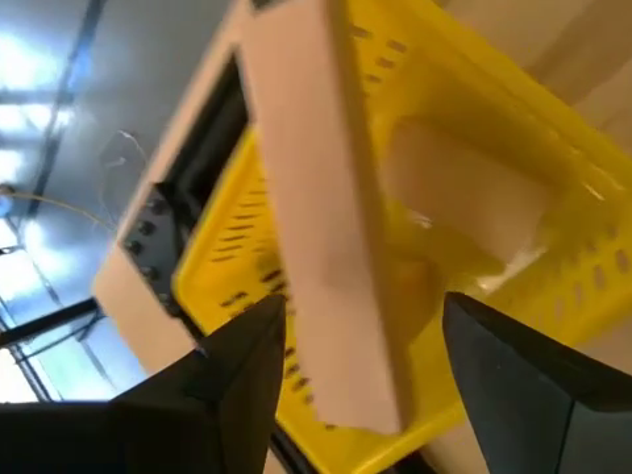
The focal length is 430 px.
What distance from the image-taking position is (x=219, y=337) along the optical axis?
80 millimetres

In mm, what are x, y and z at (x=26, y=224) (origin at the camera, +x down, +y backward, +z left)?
(-69, -2413, 1608)

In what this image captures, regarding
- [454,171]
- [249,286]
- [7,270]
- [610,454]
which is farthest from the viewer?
[7,270]

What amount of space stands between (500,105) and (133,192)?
1815 mm

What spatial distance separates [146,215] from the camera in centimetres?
24.6

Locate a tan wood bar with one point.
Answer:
[321, 250]

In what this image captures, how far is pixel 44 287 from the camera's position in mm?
2481

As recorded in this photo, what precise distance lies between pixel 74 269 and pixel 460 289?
2444 mm

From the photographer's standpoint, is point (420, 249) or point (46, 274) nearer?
point (420, 249)

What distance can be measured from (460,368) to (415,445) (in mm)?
66

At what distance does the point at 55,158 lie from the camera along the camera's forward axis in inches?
80.86

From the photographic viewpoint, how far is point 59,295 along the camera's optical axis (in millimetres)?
2416

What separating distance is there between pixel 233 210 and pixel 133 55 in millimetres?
1647

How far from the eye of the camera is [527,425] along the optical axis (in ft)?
0.221

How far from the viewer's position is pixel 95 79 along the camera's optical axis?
171.5cm

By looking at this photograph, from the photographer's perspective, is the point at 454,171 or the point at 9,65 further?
the point at 9,65

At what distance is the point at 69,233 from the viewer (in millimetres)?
2172

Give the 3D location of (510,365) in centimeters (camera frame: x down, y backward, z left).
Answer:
(2.2, -7.2, -3.4)

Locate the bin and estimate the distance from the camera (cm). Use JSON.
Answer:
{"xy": [539, 225], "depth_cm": 15.0}
